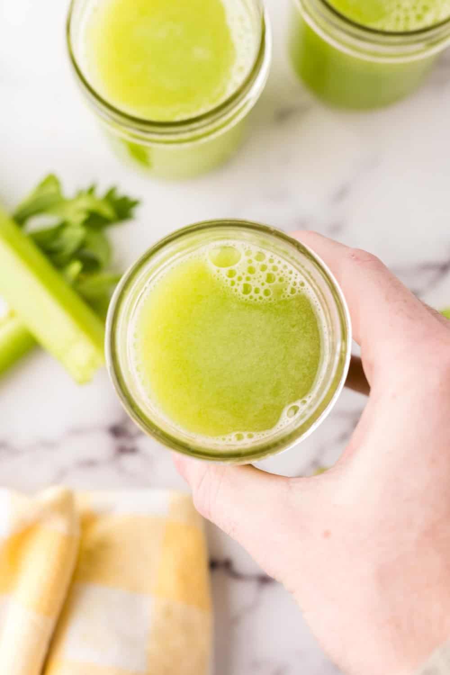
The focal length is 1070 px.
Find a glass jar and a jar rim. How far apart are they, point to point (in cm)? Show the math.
Glass jar: pixel (326, 321), depth ≈ 34.3 cm
Jar rim: pixel (263, 443), depth ≈ 32.6 cm
Gap in the image plane ≈ 4.3 cm
Depth gap = 34.3 - 32.6 = 1.7 cm
Straight-line distance = sqrt(gap in the image plane^2 + depth gap^2) = sqrt(4.3^2 + 1.7^2) = 4.6 cm
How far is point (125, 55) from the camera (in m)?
0.399
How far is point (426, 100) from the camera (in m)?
0.463
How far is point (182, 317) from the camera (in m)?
0.346
